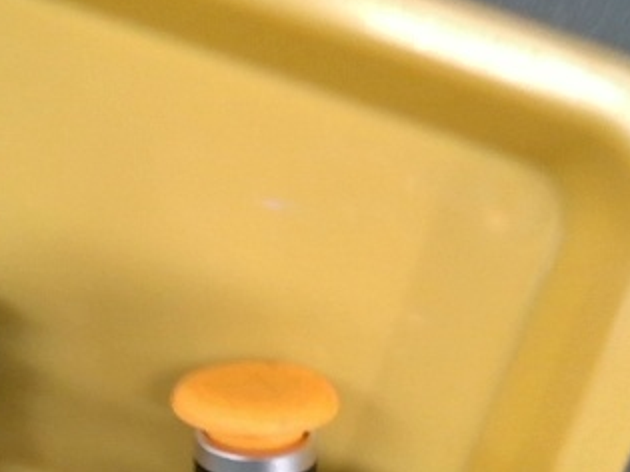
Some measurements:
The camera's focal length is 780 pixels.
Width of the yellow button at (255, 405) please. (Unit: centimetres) Roughly 3.9 centimetres.
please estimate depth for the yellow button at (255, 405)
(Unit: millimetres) Its depth is about 177 millimetres.
